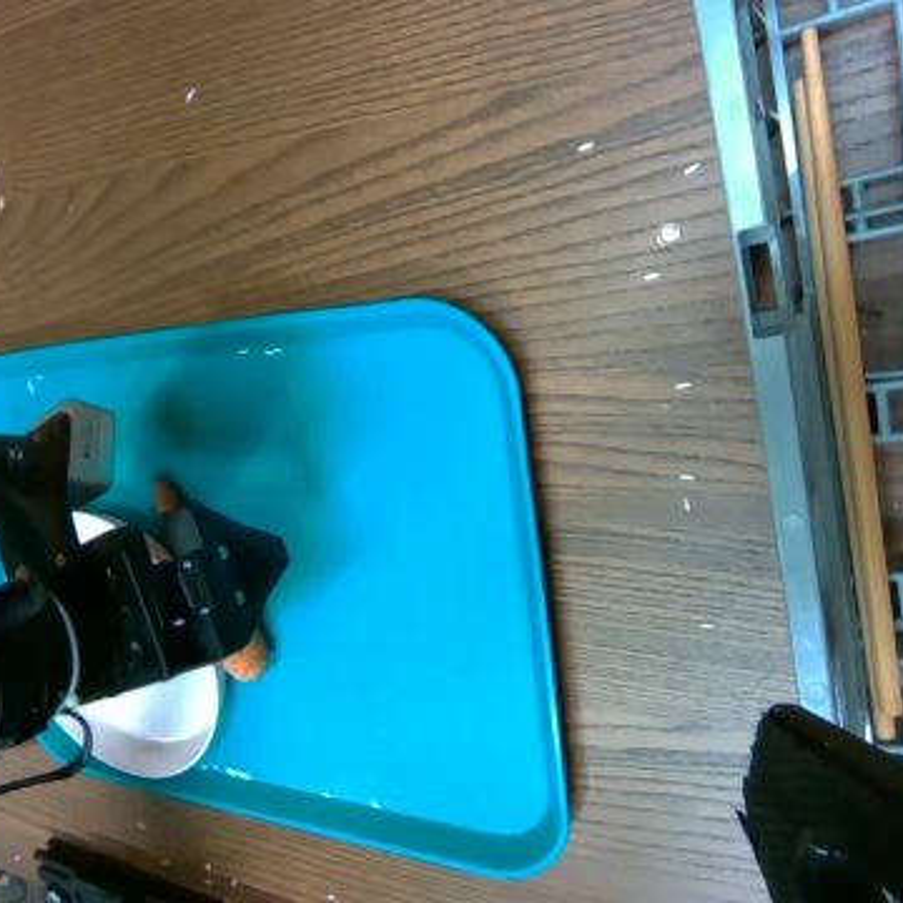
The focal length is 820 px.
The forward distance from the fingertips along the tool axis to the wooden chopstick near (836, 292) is eight inches.
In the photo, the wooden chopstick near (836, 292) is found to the right of the gripper.
